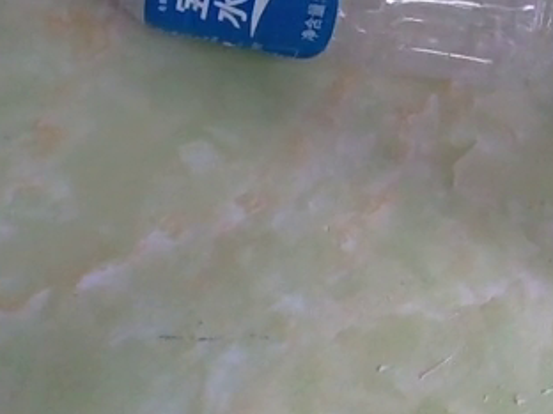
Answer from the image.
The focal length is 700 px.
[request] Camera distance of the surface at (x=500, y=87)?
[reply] About 0.311 m from the camera.
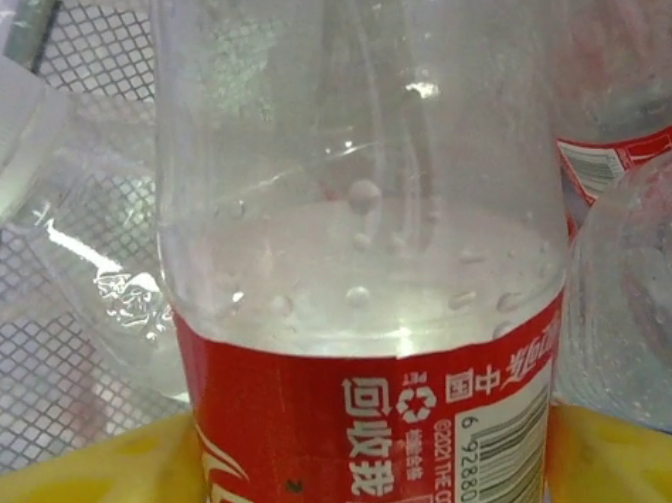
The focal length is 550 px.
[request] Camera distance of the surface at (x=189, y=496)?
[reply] About 0.087 m from the camera.
